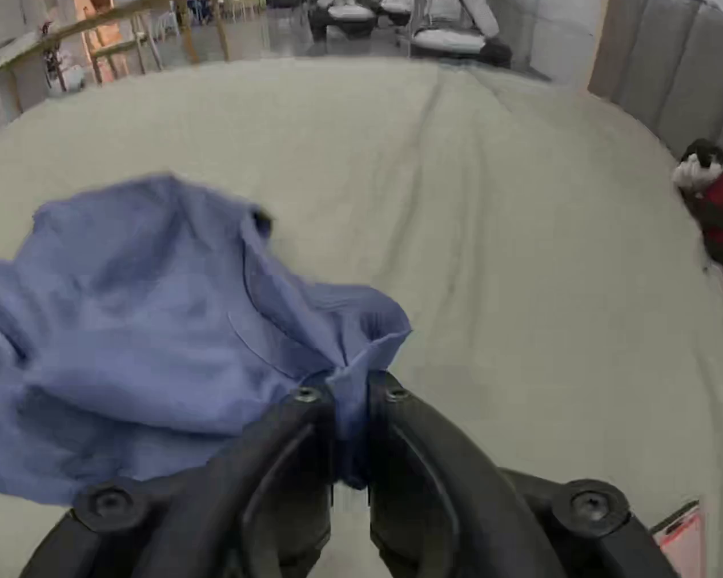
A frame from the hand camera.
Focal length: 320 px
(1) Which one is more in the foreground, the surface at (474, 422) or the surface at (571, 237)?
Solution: The surface at (474, 422)
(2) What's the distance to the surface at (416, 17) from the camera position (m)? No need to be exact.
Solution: Approximately 3.03 m
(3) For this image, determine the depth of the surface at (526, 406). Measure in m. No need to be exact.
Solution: Approximately 0.19 m
